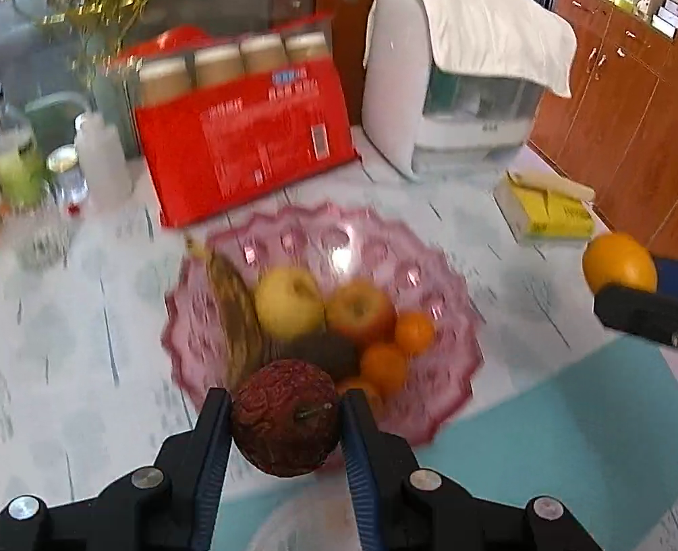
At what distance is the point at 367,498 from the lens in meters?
0.075

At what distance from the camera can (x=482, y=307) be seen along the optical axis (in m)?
0.466

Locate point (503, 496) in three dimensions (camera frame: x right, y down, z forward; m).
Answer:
(0.161, 0.200, 0.326)

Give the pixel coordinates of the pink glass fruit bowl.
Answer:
(442, 372)

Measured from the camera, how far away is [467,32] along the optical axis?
1.380 feet

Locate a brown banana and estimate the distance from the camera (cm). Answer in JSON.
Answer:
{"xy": [236, 313], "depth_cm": 35.7}

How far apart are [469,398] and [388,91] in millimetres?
420

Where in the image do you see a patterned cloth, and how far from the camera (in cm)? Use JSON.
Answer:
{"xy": [11, 352], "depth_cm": 34.2}

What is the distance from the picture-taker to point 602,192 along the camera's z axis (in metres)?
1.818

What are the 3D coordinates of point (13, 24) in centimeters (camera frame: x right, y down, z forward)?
(-43.3, -36.8, 36.5)

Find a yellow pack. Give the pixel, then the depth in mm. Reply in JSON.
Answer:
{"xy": [549, 211], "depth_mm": 520}

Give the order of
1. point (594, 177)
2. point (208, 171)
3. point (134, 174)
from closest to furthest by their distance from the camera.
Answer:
point (208, 171) → point (134, 174) → point (594, 177)

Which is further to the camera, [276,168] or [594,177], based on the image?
[594,177]

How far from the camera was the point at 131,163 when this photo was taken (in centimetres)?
57.3

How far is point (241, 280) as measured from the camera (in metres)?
0.368

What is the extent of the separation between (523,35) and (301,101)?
12.67 inches

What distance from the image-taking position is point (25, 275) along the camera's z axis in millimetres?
410

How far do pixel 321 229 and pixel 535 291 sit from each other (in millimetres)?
287

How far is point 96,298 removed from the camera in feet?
1.334

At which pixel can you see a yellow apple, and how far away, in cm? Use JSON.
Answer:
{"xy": [289, 300], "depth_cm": 36.0}

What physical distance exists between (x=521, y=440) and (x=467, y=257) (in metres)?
0.240

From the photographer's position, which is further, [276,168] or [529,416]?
[276,168]

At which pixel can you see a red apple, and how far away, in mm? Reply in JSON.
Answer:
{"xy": [360, 310], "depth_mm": 374}
